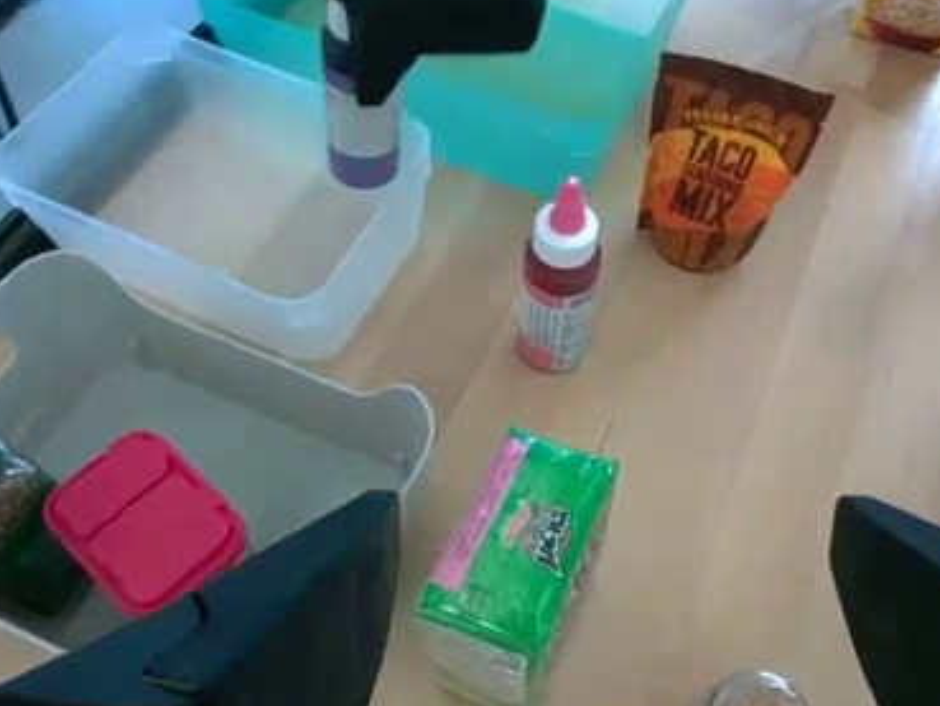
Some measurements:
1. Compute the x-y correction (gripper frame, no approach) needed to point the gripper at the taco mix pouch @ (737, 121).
To line the gripper up with the taco mix pouch @ (737, 121) in its own frame, it should move 8.2 centimeters to the right and 4.0 centimeters up.
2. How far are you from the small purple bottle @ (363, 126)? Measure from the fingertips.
The distance from the fingertips to the small purple bottle @ (363, 126) is 31.0 centimeters.
